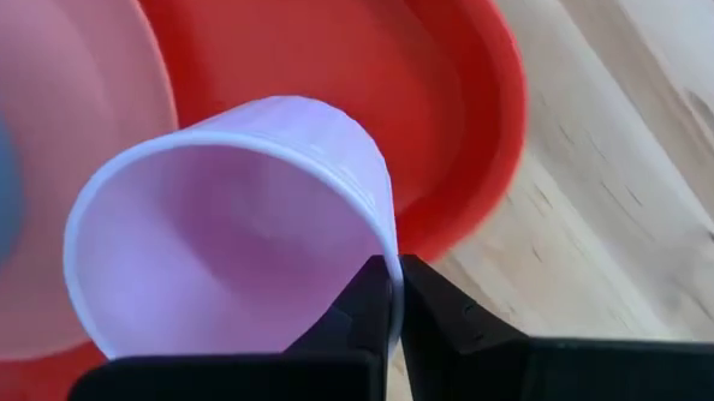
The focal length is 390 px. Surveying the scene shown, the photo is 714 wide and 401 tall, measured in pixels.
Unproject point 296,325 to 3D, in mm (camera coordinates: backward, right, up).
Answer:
(-130, -20, -42)

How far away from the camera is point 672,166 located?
0.183 m

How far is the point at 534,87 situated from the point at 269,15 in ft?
0.411

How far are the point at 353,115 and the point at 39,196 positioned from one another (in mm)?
172

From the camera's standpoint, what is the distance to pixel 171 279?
4.84 inches

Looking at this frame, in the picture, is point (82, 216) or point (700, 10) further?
point (700, 10)

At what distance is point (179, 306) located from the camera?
120 millimetres

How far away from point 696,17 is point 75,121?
290 millimetres

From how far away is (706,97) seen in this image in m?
0.174

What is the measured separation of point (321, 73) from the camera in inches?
7.18

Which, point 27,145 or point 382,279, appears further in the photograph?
point 27,145

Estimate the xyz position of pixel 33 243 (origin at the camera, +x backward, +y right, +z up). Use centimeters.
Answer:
(-20.3, -17.2, -2.3)

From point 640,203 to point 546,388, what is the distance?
0.639ft

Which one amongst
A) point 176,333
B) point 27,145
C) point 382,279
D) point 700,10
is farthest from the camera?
point 27,145

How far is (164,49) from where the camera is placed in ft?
0.607

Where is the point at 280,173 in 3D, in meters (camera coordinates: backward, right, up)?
(-0.147, -0.029, 0.010)

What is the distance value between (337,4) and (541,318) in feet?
0.620

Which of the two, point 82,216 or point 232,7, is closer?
point 82,216

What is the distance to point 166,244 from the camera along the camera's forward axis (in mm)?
125

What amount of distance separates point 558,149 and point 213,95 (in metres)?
0.168

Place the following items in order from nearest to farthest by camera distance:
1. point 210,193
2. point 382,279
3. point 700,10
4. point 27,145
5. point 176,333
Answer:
point 382,279 < point 176,333 < point 210,193 < point 700,10 < point 27,145

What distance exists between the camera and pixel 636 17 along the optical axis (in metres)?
0.168

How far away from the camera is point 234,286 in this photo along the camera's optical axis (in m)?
0.139
